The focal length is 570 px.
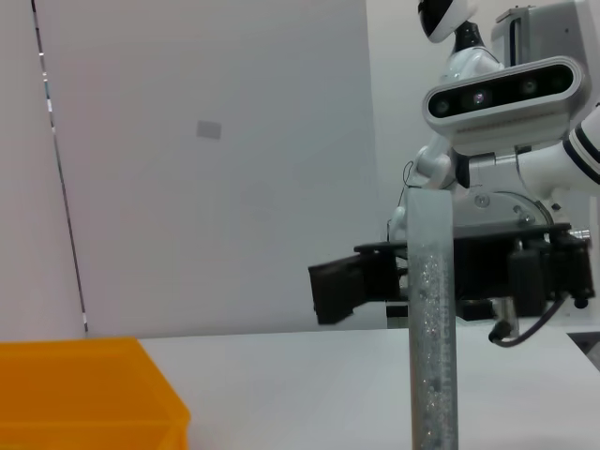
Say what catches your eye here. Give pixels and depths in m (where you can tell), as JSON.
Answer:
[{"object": "trash can", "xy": [85, 395], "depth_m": 0.408}, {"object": "glue", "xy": [433, 320]}]

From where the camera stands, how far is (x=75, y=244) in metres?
0.745

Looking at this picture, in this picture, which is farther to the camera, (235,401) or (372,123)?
(372,123)

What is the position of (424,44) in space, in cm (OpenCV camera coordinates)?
(49.3, -69.2, 217.4)

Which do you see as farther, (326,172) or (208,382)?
(326,172)

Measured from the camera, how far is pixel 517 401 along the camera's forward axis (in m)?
0.500

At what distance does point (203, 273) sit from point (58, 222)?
0.626 ft

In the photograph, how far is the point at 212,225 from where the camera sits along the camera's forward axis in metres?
0.720

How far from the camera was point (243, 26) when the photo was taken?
2.204ft

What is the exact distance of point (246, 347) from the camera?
0.681 metres

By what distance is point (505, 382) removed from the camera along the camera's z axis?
0.536 metres

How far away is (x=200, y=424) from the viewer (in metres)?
0.517

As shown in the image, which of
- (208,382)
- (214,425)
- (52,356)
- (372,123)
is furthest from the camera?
(372,123)

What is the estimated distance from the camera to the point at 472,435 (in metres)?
0.456

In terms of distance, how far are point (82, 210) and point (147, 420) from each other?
1.320 feet

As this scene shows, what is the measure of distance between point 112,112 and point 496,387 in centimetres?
53.1

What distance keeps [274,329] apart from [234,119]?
0.890ft

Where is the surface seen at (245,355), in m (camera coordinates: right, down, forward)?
(-0.056, 0.148, 0.659)
